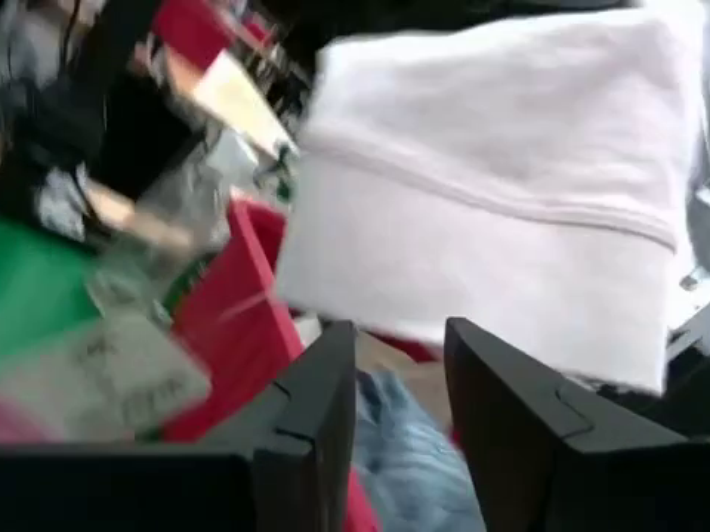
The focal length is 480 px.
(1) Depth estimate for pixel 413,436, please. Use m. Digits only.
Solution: 0.491
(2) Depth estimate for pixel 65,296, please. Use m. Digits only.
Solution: 0.524
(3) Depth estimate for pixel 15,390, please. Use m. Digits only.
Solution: 0.366
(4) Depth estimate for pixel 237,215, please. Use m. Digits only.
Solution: 0.480
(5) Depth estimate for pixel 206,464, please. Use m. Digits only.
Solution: 0.034
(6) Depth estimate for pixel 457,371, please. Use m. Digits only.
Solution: 0.093
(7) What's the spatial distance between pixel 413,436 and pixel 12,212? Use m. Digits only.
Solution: 0.516
